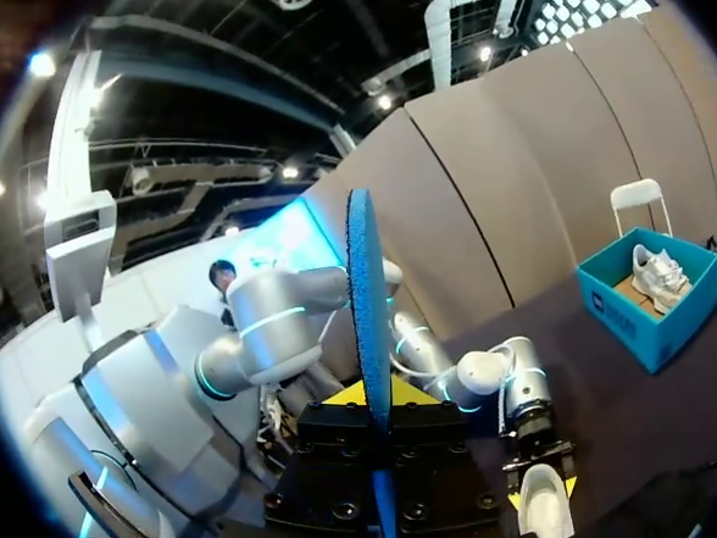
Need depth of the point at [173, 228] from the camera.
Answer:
397.5 centimeters
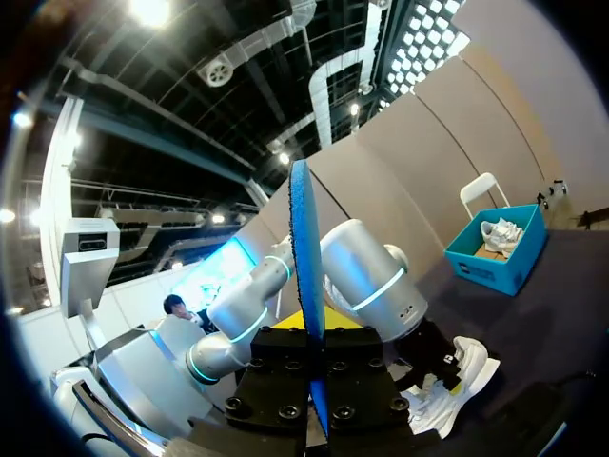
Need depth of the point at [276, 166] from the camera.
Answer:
587.4 centimeters
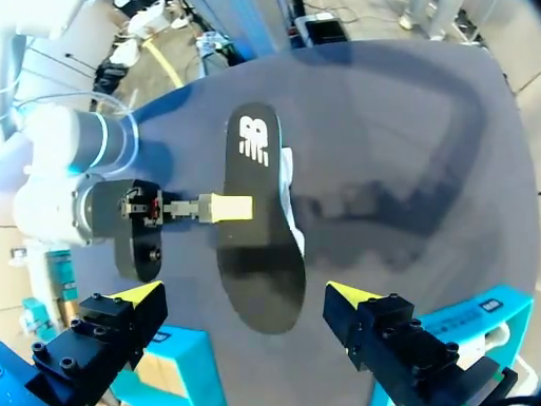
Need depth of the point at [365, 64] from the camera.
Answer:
41.0 centimeters
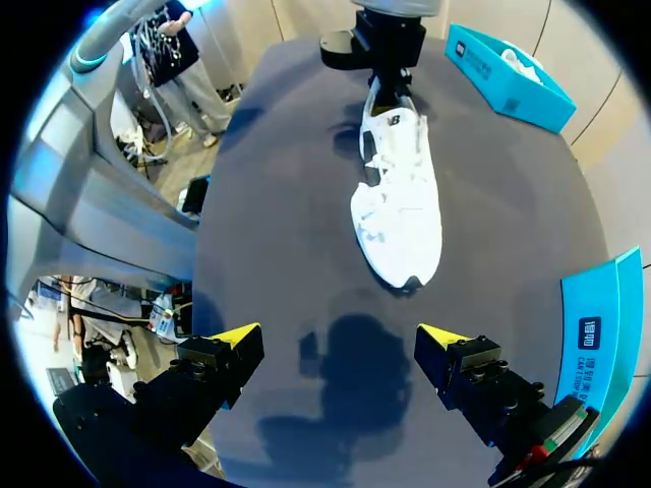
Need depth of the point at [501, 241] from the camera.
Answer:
26.3 centimeters
